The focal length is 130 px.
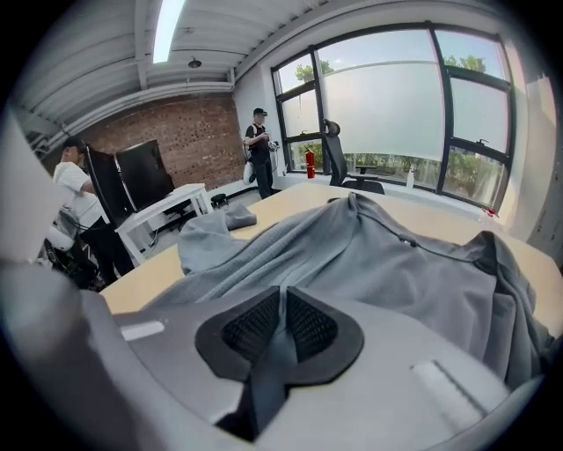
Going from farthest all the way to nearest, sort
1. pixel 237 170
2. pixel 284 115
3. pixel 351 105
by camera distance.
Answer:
1. pixel 237 170
2. pixel 284 115
3. pixel 351 105

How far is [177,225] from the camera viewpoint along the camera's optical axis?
2.137 meters

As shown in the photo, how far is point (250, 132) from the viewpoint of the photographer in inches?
64.70

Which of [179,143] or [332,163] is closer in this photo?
[332,163]

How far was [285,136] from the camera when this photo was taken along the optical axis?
2.279 metres

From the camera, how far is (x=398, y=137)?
115.4 centimetres

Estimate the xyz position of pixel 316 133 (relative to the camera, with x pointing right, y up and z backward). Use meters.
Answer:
(0.474, 1.429, -1.872)

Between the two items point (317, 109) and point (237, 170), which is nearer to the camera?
point (317, 109)

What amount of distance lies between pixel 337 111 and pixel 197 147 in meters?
2.618

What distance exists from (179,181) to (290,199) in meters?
2.860

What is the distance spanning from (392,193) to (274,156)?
2066mm

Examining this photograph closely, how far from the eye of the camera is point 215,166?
2562 millimetres

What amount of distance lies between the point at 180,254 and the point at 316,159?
239.9cm

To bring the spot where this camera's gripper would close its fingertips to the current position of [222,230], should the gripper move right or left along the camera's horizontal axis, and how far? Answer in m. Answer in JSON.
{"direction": "left", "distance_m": 0.125}

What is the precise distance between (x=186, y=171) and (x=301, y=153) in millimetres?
2294

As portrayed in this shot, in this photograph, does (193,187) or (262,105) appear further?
(262,105)

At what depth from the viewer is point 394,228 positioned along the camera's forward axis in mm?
160

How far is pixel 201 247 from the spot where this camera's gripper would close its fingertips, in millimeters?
180

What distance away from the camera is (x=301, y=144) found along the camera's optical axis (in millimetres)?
2222

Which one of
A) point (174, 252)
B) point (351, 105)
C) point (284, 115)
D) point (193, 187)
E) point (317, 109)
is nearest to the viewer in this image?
point (174, 252)

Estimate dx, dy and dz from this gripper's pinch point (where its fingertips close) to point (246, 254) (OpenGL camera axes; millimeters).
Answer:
(-45, 12, -58)

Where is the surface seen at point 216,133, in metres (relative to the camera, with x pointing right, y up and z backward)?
(-1.498, 1.904, -2.332)

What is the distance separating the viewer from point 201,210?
236.4 centimetres

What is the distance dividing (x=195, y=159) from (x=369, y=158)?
3098mm

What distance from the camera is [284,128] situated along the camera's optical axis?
219.5 cm

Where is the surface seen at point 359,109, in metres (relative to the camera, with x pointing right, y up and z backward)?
(0.954, 1.481, -1.294)
